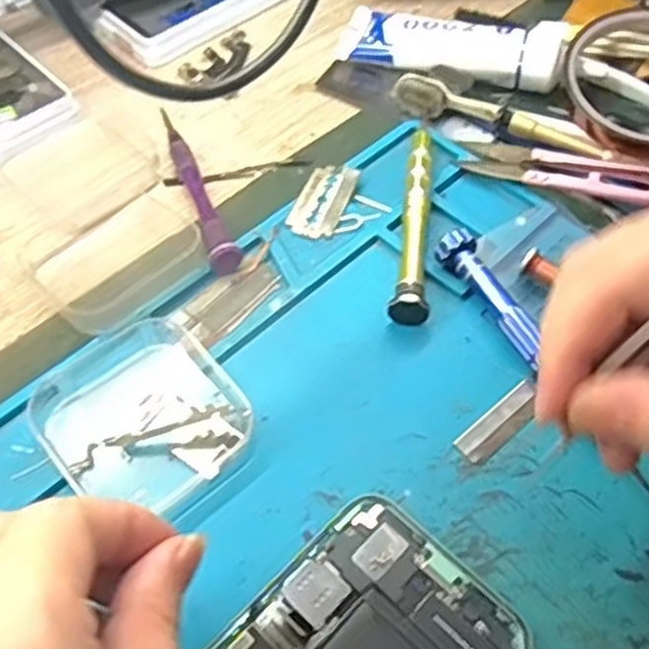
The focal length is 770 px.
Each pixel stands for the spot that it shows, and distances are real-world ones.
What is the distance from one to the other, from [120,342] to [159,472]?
0.056 m

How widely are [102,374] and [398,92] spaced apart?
0.200 metres

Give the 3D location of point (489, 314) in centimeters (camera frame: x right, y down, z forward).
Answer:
(6.7, -0.4, 31.1)

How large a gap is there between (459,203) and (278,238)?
84mm

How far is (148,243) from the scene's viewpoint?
343 mm

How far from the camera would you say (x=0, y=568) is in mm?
161

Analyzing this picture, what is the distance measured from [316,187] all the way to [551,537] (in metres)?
0.180

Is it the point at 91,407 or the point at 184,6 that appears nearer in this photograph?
the point at 91,407

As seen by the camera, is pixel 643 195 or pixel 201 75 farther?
pixel 201 75

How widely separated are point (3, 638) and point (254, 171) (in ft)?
0.842

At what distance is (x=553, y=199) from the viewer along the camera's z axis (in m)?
0.344

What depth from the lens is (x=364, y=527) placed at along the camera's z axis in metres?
0.259

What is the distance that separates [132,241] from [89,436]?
0.100m

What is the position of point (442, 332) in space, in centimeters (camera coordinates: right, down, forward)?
(4.8, 0.3, 31.1)

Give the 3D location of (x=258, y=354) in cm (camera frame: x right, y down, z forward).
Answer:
(-2.6, 1.2, 30.7)

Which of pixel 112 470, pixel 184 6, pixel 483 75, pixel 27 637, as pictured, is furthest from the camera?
pixel 184 6

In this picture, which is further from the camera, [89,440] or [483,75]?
[483,75]

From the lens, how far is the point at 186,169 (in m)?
0.358

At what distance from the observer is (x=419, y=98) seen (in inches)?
14.80

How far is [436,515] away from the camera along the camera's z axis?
267mm

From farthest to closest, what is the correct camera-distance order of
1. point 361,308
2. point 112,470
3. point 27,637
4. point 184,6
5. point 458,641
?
point 184,6 > point 361,308 > point 112,470 > point 458,641 > point 27,637

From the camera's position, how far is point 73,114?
0.384m

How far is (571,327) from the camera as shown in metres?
0.209
